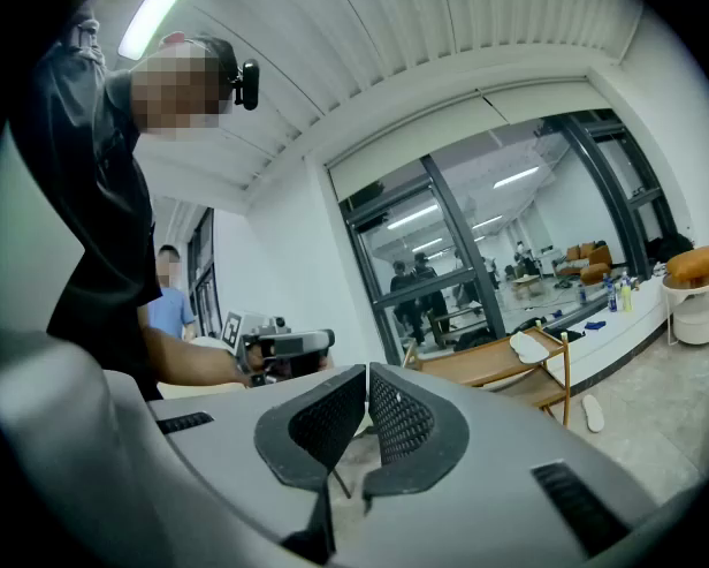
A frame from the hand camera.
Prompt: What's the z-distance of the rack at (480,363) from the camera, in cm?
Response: Roughly 61.9 cm

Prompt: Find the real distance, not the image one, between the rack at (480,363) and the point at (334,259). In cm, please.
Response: Roughly 112.2 cm

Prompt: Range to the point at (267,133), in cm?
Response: Roughly 125.1 cm

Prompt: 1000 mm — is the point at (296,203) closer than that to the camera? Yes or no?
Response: No

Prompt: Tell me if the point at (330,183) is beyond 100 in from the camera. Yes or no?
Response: No

